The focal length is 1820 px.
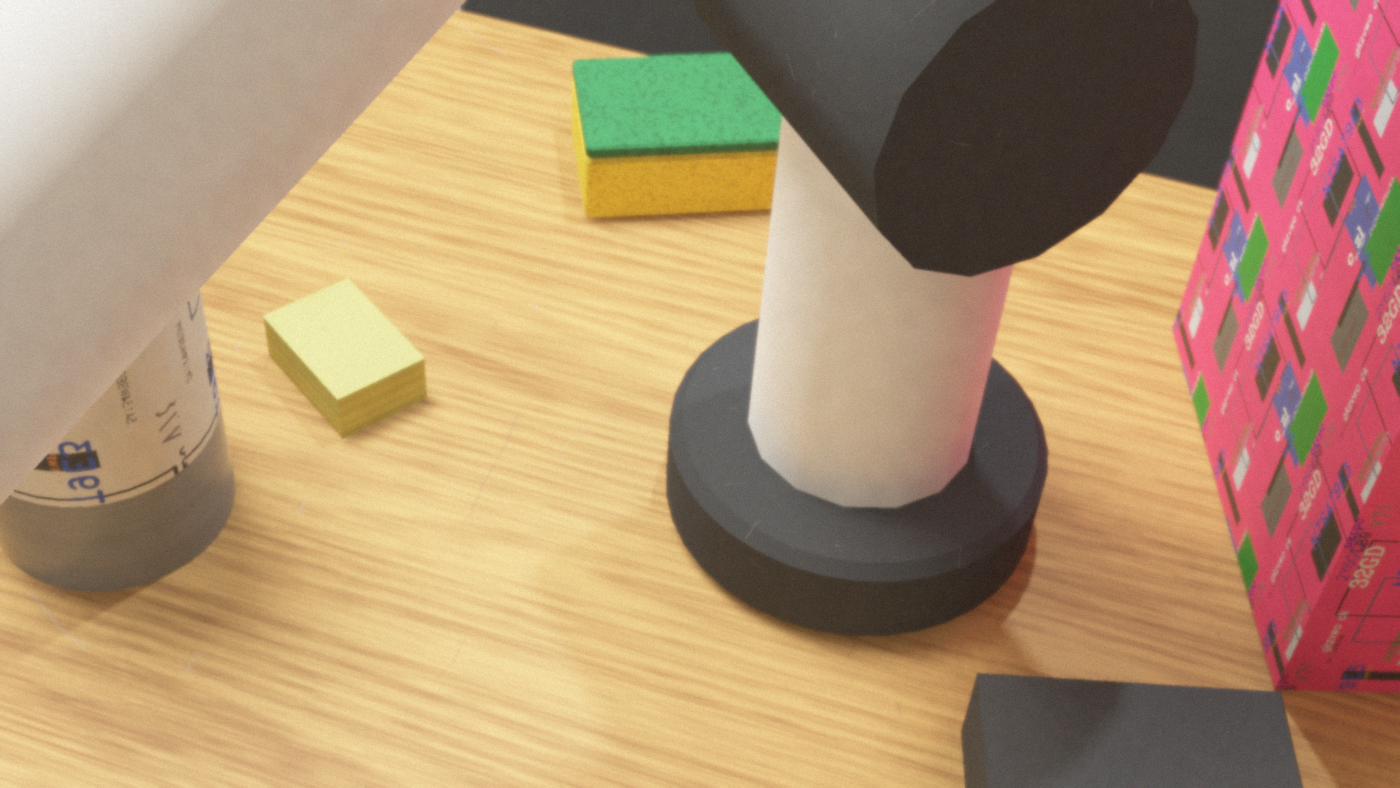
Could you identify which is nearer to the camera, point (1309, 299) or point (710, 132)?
point (1309, 299)

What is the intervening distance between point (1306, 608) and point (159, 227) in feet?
1.31

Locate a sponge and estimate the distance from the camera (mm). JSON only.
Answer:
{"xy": [672, 136], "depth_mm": 686}

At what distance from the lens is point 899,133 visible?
0.42 meters

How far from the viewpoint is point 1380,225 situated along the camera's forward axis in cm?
49.7

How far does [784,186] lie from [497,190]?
23.3 centimetres

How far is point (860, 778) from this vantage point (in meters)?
0.53

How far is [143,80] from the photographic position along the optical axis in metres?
0.23

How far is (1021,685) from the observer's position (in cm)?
52.1

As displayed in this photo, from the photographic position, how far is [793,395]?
0.54m

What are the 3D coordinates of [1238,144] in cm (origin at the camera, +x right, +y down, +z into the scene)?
(18.1, -8.4, 61.2)

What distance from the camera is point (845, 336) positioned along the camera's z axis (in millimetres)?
514

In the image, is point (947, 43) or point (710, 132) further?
point (710, 132)

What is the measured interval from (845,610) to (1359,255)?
0.595 feet

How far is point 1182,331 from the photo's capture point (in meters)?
0.67

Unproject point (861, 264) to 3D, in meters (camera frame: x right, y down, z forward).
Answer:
(0.044, -0.035, 0.494)

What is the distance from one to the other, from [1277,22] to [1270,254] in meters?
0.07

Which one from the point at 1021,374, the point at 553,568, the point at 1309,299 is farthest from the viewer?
the point at 1021,374
